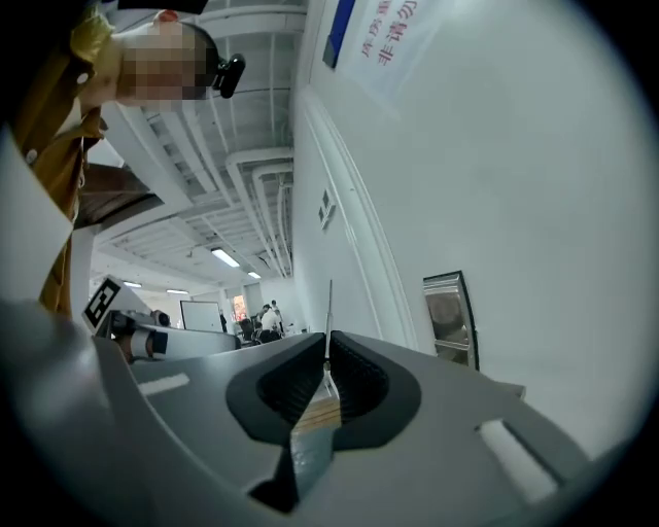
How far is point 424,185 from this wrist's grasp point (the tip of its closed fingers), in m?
0.229

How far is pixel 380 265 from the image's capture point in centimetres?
32.9

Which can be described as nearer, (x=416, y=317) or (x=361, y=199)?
(x=416, y=317)

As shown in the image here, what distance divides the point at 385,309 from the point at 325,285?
1.959 ft

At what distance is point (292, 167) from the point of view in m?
1.229

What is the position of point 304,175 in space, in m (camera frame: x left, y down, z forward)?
(0.155, -0.515, 0.882)

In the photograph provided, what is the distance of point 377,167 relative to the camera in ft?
0.909

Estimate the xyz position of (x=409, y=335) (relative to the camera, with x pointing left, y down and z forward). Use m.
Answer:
(-0.163, 0.155, 0.280)

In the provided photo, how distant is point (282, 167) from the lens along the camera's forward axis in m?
1.211

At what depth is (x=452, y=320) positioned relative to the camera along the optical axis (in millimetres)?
180

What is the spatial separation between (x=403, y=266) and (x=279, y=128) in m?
1.439

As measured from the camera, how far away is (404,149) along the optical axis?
0.664ft

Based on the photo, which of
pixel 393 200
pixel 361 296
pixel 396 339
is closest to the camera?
pixel 393 200

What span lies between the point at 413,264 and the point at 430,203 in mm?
105

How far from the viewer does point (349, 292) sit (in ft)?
1.841

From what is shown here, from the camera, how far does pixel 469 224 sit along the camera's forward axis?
0.472 feet

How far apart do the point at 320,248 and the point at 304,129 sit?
65.7cm

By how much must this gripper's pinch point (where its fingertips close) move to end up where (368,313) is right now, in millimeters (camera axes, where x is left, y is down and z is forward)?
(-120, 106, 329)

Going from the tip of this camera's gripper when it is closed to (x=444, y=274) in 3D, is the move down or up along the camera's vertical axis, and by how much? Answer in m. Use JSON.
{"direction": "up", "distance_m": 0.032}

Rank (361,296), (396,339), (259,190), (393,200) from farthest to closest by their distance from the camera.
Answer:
(259,190) → (361,296) → (396,339) → (393,200)

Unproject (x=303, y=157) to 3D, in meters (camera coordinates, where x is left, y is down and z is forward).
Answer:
(0.155, -0.599, 0.818)

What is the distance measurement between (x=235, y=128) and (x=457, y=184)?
1.591 m

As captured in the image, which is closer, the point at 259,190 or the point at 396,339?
the point at 396,339

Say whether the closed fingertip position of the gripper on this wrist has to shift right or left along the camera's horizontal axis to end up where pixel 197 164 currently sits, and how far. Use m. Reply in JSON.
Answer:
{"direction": "left", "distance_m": 1.027}

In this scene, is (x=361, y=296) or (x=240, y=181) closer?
(x=361, y=296)

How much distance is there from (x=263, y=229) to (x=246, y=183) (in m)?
0.861

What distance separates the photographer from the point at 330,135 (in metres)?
0.413
